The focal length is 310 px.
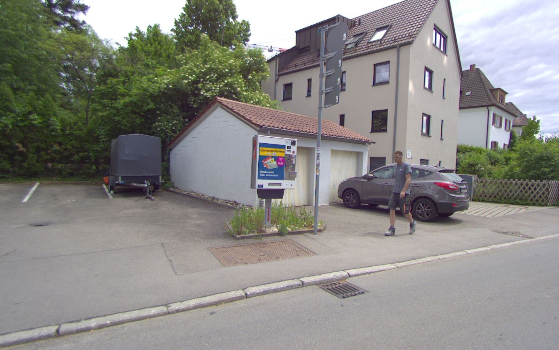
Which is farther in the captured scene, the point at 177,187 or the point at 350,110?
the point at 350,110

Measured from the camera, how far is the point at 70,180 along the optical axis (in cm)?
1317

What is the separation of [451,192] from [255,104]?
717 cm

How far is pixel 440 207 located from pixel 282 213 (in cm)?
481

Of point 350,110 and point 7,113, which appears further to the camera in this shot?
point 350,110

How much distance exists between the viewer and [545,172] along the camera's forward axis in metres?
14.1

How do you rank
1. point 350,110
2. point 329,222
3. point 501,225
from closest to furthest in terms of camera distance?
point 329,222 → point 501,225 → point 350,110

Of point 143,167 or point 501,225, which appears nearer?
point 501,225

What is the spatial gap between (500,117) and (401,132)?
26.2m

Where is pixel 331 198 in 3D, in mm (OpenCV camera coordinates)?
(2093, 902, 12647)

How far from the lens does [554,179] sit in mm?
14148

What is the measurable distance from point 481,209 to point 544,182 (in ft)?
14.1

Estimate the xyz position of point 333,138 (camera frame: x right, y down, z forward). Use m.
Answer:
(2.11, -1.39, 12.27)

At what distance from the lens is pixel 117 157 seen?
10.3 meters

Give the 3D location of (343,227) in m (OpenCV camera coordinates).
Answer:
(1.57, 1.24, 7.61)

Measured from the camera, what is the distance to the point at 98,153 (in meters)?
13.6

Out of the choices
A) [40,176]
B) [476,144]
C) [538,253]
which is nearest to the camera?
[538,253]

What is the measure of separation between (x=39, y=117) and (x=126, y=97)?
3.35m

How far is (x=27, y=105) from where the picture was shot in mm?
12089

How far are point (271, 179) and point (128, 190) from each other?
7.84m

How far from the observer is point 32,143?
40.5ft

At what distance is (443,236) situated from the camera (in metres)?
7.47

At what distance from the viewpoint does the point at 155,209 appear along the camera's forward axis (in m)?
8.60
